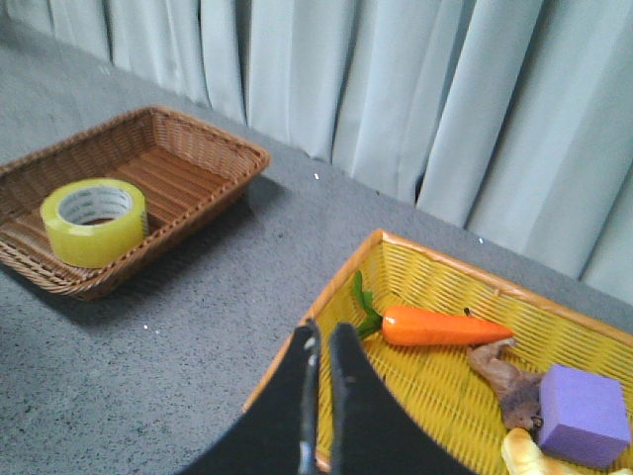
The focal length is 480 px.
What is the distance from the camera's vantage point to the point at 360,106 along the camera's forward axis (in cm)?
73.4

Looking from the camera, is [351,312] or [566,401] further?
[351,312]

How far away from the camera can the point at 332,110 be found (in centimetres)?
74.9

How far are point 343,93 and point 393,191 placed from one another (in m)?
0.17

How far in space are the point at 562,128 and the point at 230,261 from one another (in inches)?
16.78

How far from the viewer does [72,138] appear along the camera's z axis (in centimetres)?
66.2

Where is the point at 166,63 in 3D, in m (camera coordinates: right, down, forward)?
(-0.286, -0.304, 0.908)

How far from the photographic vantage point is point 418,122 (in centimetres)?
65.2

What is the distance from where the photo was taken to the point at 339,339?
101 millimetres

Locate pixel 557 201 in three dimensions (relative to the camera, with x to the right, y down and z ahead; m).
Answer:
(0.296, -0.032, 0.610)

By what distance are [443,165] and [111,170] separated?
473 mm

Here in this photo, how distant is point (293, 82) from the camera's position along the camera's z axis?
2.443 feet

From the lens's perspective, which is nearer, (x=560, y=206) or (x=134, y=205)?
(x=134, y=205)

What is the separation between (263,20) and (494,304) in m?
0.52

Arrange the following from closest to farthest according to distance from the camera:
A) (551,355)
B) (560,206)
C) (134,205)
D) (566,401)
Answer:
(566,401), (551,355), (134,205), (560,206)

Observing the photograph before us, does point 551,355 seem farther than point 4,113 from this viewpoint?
No

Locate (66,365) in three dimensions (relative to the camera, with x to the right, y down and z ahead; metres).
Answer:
(-0.243, 0.133, 0.469)

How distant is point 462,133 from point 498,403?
33.1cm

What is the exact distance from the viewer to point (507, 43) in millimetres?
552

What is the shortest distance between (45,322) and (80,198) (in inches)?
5.93

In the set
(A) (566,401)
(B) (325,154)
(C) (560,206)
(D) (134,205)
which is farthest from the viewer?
(B) (325,154)

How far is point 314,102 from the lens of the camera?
2.488 ft

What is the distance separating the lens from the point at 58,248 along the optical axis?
0.53 metres
